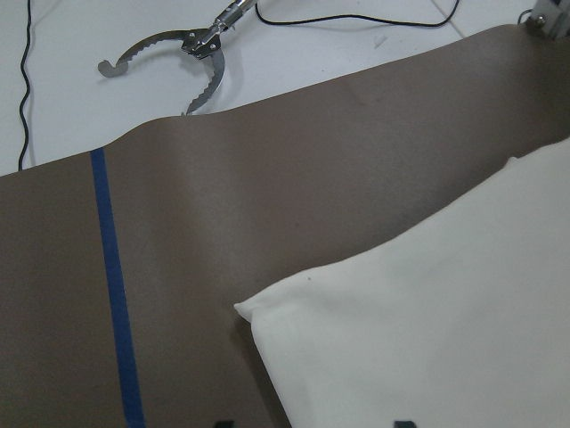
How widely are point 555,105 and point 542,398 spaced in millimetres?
213

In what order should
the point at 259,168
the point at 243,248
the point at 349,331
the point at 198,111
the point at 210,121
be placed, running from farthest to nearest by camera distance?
the point at 198,111 → the point at 210,121 → the point at 259,168 → the point at 243,248 → the point at 349,331

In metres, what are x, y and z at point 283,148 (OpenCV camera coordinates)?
(-0.001, -0.050, 0.305)

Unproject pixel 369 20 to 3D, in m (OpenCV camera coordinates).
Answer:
(0.106, -0.249, 0.524)

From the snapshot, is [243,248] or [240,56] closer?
[243,248]

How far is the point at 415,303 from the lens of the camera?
0.244 metres

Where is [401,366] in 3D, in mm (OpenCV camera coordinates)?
(64, 82, 228)

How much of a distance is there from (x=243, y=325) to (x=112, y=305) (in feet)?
0.271

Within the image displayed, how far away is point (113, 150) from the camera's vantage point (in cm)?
31.0

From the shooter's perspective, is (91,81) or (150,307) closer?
(150,307)

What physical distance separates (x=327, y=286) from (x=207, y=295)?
74mm

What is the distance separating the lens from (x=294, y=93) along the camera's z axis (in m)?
0.330

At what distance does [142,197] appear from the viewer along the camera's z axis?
0.291m

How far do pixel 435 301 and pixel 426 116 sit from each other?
0.471 ft

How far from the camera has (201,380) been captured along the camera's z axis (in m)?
0.231

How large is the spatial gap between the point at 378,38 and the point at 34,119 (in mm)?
417

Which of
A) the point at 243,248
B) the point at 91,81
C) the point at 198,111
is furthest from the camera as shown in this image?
the point at 91,81

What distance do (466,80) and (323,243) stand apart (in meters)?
0.181

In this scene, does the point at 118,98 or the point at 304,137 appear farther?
the point at 118,98

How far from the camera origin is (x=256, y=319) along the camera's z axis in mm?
231

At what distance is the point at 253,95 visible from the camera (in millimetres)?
473

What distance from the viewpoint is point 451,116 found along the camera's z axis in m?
0.310

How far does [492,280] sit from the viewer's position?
0.814 feet
